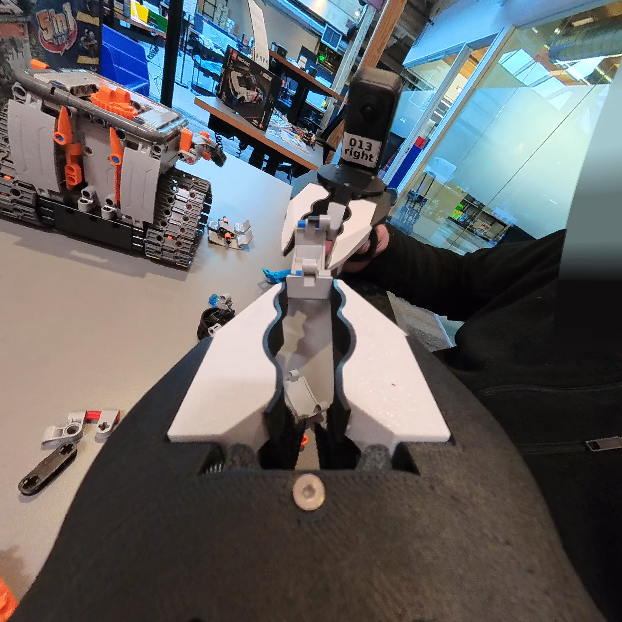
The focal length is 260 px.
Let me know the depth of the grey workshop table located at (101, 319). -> 19.6 cm
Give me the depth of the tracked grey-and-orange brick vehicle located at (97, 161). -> 20.6 cm
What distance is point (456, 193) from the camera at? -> 365.1 cm
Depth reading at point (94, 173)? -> 21.2 cm
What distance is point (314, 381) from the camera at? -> 24.7 cm
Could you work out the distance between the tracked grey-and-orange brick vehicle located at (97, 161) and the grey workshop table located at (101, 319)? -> 12.6 cm
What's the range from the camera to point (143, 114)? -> 20.8 cm
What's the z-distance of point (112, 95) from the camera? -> 19.6 cm
